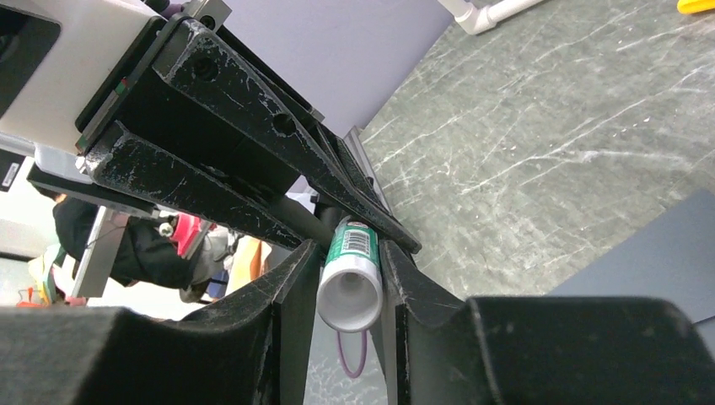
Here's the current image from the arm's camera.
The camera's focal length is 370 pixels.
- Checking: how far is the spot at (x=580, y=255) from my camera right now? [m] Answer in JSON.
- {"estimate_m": 0.378}
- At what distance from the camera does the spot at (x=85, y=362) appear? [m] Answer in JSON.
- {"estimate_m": 0.030}
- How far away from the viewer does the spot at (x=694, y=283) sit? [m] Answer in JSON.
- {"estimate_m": 0.304}
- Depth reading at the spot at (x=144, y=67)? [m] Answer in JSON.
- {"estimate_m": 0.121}
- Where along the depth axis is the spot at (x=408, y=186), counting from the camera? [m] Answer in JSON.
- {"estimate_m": 0.617}
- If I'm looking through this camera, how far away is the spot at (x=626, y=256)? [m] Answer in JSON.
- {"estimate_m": 0.346}
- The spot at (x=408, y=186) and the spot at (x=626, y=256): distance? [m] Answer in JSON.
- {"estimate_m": 0.333}
